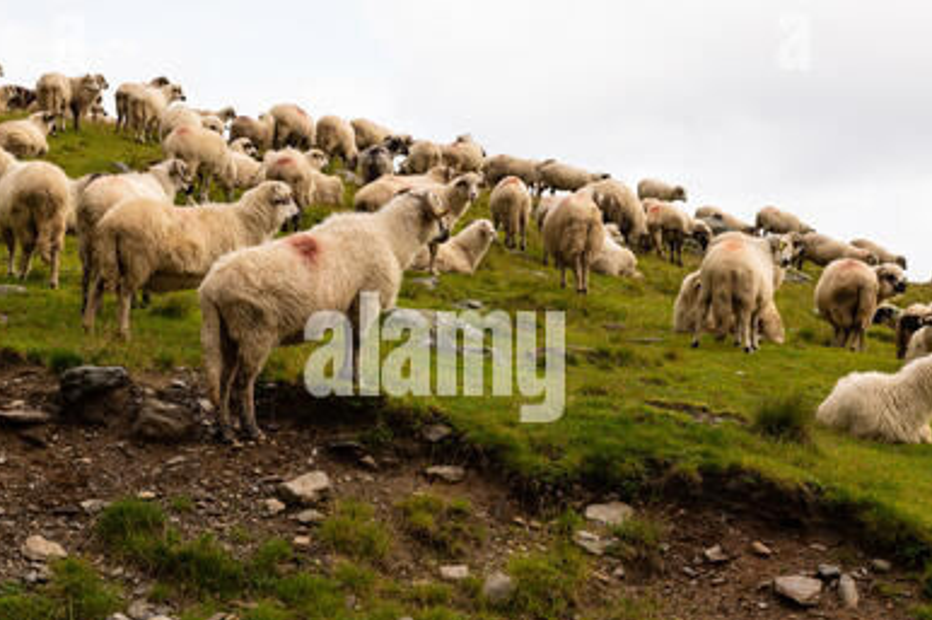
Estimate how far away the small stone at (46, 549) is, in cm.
790.0
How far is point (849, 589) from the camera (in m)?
8.43
